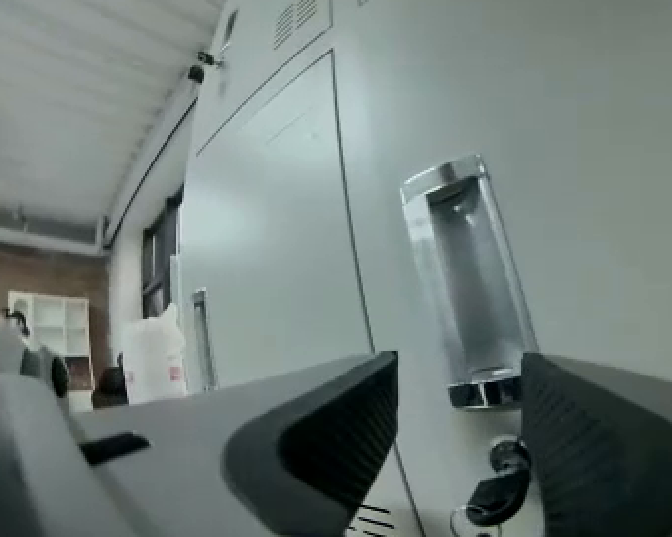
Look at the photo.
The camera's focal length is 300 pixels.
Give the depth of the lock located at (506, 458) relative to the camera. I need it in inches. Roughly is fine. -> 5 inches.
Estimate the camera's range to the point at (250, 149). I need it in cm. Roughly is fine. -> 28 centimetres.
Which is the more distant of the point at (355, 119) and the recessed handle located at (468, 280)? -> The point at (355, 119).
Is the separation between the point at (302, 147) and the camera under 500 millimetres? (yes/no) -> Yes.
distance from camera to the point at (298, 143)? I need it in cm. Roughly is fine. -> 23 centimetres.
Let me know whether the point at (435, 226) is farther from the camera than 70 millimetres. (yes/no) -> Yes.
